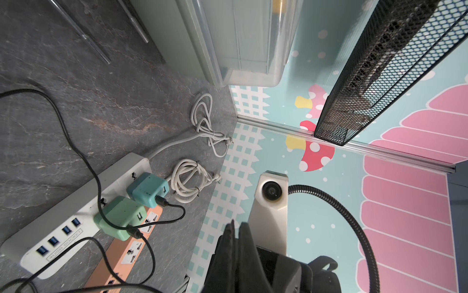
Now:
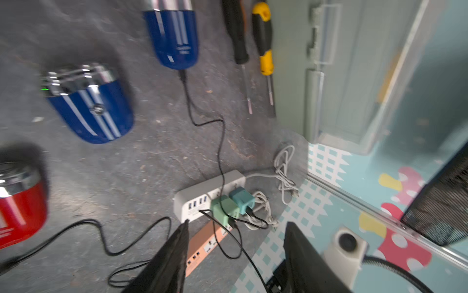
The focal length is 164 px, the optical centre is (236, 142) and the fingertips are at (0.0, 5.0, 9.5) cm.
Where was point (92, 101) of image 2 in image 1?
out of view
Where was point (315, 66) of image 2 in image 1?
out of view
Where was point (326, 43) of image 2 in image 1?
out of view
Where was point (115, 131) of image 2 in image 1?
out of view
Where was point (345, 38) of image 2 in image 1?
out of view
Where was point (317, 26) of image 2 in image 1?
out of view
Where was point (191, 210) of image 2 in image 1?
[54, 252]
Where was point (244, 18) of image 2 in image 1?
out of view
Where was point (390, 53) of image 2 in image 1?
out of view
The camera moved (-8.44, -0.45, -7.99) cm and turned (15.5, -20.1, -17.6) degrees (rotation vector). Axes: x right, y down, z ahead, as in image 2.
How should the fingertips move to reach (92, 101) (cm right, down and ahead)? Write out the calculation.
Match in image 1: out of view, so can't triangulate
Depth ~ 14.5 cm
Right of the camera ~ -12.8 cm
Down from the camera ~ -3.4 cm
From the fingertips = (right, down, depth) - fingertips = (-12.8, -3.4, 14.5) - (0.0, 5.0, 9.5) = (-12.8, -8.4, 5.0) cm
If I closed now, would that point be between the fingertips? no
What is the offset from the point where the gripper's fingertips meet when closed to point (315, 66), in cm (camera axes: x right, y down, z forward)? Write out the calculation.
Match in image 1: out of view, so can't triangulate
Depth ~ 25.4 cm
Right of the camera ~ 12.3 cm
Down from the camera ~ -11.0 cm
From the fingertips = (right, down, depth) - fingertips = (12.3, -11.0, 25.4) - (0.0, 5.0, 9.5) = (12.3, -16.0, 15.9) cm
If I closed now, would that point be between the fingertips? no
